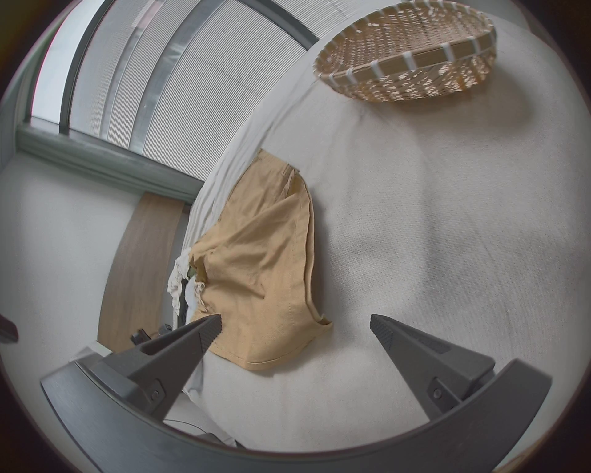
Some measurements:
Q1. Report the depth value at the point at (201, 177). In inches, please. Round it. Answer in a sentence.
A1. The camera is separated from the point at (201, 177) by 50 inches.

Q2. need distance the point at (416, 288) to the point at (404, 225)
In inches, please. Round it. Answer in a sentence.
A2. The actual distance between the point at (416, 288) and the point at (404, 225) is close to 2 inches.

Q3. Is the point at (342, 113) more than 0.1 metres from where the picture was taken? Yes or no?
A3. Yes

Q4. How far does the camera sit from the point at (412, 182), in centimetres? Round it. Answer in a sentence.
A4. The point at (412, 182) lies at roughly 12 centimetres from the camera.

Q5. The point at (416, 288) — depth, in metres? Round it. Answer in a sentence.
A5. From the viewpoint of this photo, the point at (416, 288) is 0.10 metres away.

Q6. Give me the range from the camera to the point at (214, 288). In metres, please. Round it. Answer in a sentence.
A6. Along the camera's viewing axis, the point at (214, 288) is 0.37 metres out.

